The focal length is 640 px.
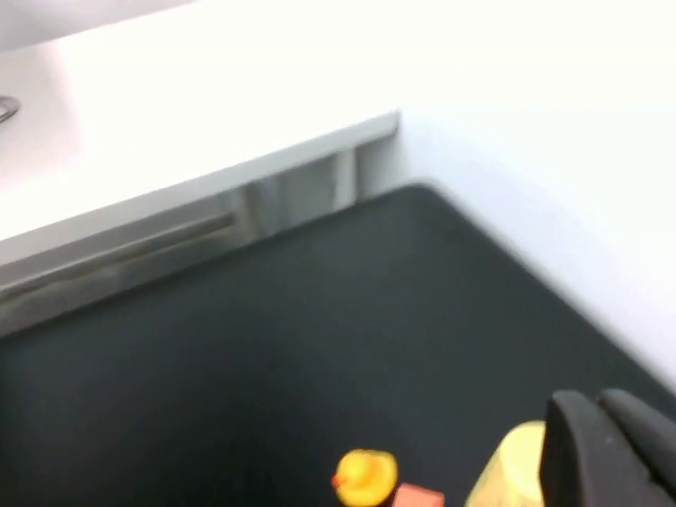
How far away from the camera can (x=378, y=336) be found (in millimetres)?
652

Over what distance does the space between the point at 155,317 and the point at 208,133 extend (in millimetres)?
249

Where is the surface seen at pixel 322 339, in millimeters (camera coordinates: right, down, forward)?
(-7, 81, 652)

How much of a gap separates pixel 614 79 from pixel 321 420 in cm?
37.9

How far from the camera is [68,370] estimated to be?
63.1 centimetres

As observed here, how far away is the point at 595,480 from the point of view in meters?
0.084

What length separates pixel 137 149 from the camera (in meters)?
0.773

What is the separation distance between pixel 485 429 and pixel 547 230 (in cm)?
21.0

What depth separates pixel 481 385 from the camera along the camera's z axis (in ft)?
1.972

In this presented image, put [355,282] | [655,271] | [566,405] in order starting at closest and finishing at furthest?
[566,405] < [655,271] < [355,282]

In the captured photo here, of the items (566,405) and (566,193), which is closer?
(566,405)

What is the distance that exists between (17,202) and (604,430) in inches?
28.51

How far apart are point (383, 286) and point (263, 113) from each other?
29.0 centimetres

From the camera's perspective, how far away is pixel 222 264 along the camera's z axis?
0.742 m

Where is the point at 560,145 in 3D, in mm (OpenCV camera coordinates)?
(212, -106, 589)

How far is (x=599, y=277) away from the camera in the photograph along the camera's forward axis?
59.6 cm

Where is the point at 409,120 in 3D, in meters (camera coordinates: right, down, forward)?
(0.101, -0.177, 0.808)

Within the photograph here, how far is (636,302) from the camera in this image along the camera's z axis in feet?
1.849

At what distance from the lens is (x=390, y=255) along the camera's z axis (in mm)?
746

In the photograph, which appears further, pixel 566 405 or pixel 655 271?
pixel 655 271

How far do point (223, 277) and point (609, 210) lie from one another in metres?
0.406

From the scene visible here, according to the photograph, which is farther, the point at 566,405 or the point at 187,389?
the point at 187,389

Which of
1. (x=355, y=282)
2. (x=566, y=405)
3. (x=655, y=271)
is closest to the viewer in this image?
(x=566, y=405)
